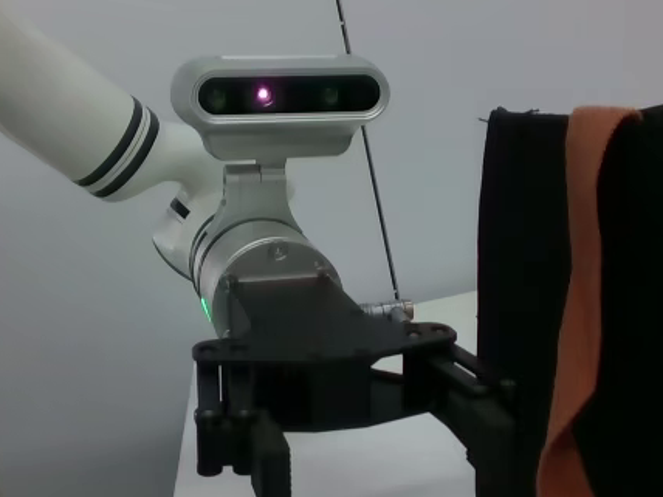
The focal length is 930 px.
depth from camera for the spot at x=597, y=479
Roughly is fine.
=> It's about 325 mm away.
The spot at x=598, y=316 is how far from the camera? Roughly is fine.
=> Estimated at 307 mm.
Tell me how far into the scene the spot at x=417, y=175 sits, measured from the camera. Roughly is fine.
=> The spot at x=417, y=175 sits about 825 mm away.
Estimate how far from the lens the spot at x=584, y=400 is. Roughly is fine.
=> 310 mm or so.
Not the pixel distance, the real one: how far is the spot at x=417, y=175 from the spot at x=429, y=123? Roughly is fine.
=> The distance is about 47 mm.
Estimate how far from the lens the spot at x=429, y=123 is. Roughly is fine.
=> It's roughly 815 mm from the lens.
